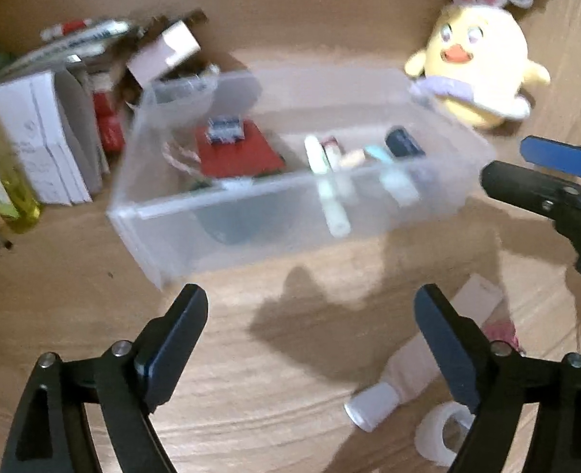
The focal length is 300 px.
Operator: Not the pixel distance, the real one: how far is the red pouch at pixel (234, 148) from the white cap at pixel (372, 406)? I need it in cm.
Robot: Roughly 19.0 cm in a straight line.
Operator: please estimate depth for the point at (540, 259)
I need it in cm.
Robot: Looks like 20.2 cm.
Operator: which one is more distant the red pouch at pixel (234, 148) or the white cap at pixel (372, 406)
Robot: The red pouch sits farther back.
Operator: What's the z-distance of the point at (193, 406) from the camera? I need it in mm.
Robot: Somewhere near 142 mm.
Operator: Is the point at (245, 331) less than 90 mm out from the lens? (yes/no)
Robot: No
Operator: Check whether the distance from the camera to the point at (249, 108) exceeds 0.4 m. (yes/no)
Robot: No
